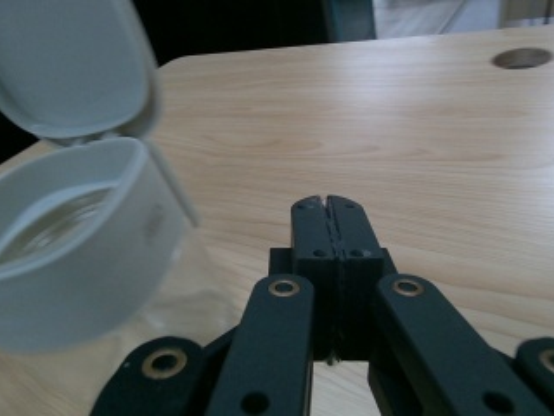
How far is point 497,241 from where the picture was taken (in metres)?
0.188

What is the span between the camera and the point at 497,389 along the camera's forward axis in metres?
0.048

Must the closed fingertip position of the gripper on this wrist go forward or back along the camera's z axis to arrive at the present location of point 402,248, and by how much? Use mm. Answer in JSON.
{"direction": "forward", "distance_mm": 90}

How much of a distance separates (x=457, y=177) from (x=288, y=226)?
0.112 meters

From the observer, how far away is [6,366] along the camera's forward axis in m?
0.216

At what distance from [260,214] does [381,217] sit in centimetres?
8.3

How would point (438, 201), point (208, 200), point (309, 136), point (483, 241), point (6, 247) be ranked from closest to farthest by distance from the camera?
point (6, 247)
point (483, 241)
point (438, 201)
point (208, 200)
point (309, 136)

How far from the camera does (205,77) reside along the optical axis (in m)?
0.539

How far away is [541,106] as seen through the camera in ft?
0.871

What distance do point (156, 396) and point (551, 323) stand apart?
165 mm

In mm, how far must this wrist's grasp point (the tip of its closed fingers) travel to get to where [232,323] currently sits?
106

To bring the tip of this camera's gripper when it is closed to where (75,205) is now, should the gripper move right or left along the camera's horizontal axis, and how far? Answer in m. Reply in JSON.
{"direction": "left", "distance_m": 0.105}

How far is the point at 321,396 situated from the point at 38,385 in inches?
5.84

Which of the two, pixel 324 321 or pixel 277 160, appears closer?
pixel 324 321

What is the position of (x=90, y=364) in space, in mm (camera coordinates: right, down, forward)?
(-97, 82, 200)

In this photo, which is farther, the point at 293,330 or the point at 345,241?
the point at 345,241

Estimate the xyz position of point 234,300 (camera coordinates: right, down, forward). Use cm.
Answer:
(-2.3, 5.1, 20.8)

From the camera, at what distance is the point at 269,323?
0.063 meters

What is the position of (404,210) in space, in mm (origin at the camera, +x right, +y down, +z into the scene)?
(77, 2, 224)

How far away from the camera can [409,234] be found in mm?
208

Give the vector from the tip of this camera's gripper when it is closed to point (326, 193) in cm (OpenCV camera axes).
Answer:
(2.0, -1.7, 14.6)

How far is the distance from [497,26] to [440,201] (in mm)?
1366

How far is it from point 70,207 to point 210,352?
0.139m

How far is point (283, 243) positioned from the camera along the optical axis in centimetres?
23.1

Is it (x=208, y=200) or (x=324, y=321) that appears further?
(x=208, y=200)

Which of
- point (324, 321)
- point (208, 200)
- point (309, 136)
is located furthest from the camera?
point (309, 136)

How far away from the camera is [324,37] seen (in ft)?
4.633
